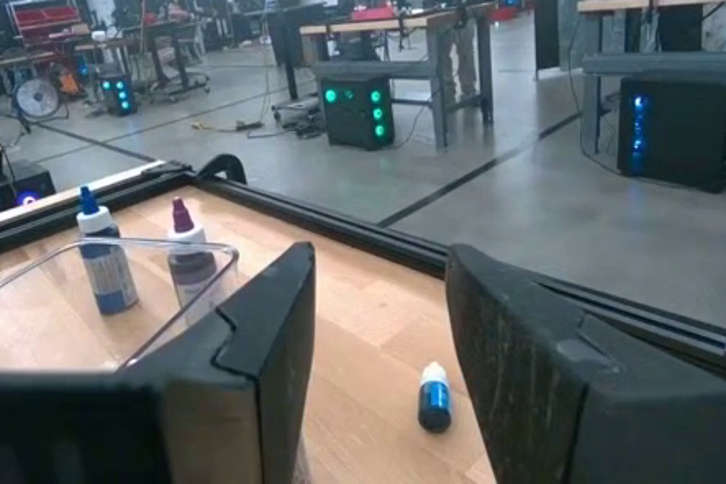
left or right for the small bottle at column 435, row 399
right
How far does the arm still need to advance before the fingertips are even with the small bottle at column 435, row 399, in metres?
0.15
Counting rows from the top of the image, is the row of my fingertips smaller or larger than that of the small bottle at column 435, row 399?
smaller
